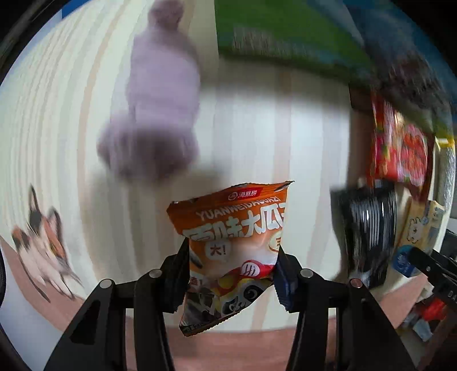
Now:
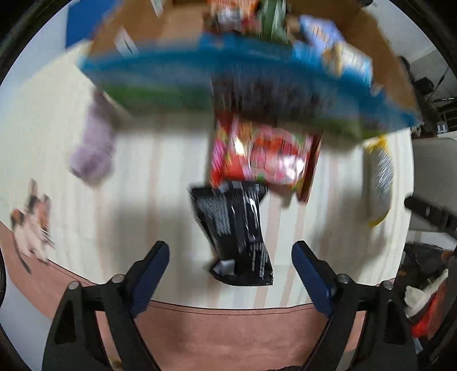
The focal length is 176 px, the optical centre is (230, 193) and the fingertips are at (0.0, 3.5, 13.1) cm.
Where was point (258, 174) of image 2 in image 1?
[406, 175]
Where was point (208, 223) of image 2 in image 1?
[354, 230]
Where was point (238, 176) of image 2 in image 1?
[393, 178]
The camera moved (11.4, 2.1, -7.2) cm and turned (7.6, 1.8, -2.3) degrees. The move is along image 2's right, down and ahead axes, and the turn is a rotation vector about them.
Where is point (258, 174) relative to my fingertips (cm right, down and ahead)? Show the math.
Match in image 1: (406, 175)
Lens distortion: too large to triangulate
Estimated depth ≈ 16.4 cm
Right of the camera = (x - centre x) * depth / focal length = (258 - 230) * 16.4 / 176 = 2.6 cm
Down from the camera = (y - centre y) * depth / focal length = (174 - 193) * 16.4 / 176 = -1.8 cm
Offset = (right, down, depth) - fingertips = (2.6, -1.8, 16.4) - (0.0, 3.5, 13.1) = (2.6, -5.3, 3.3) cm
Between the fingers? no
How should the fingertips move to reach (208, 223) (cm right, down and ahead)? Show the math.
Match in image 1: (354, 230)
Lens distortion: too large to triangulate
Estimated depth ≈ 17.2 cm
Right of the camera = (x - centre x) * depth / focal length = (208 - 230) * 17.2 / 176 = -2.1 cm
Down from the camera = (y - centre y) * depth / focal length = (223 - 193) * 17.2 / 176 = 2.9 cm
Offset = (right, down, depth) - fingertips = (-2.1, 2.9, 17.2) - (0.0, 3.5, 13.1) = (-2.1, -0.6, 4.1) cm
Between the fingers? no
